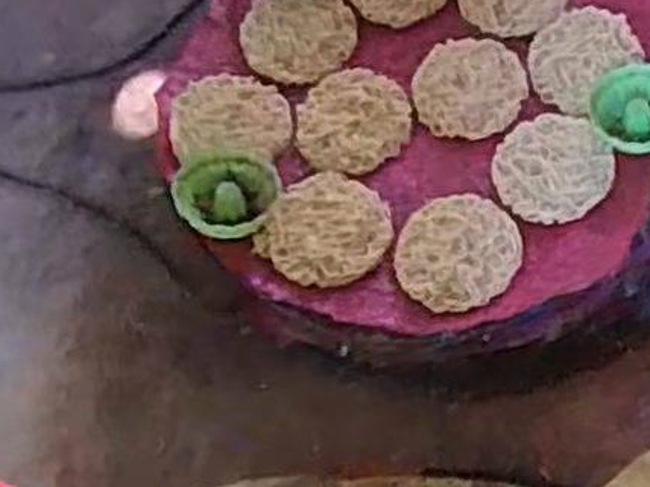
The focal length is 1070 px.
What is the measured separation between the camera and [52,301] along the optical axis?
2.508 ft

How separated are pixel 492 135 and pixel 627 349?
16.4cm

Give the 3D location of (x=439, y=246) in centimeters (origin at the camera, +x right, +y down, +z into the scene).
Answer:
(7.1, 0.2, 65.7)

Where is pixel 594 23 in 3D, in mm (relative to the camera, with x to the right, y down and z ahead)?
(182, -150, 708)

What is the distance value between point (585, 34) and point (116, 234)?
34.7 cm

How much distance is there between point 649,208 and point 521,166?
3.37 inches

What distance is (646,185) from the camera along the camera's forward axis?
0.65 meters

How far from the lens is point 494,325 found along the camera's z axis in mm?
632

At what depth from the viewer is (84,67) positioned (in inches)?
33.23

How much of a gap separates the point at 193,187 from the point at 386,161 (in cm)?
12.1

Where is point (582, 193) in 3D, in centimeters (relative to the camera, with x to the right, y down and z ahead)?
(16.1, -3.2, 65.6)

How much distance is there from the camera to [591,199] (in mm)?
654

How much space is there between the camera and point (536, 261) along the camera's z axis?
0.64 m

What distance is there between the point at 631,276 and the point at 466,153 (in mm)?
134

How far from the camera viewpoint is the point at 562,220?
65.6cm

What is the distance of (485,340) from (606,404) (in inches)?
3.70

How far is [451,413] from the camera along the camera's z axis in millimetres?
685

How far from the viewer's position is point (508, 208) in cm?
66.5
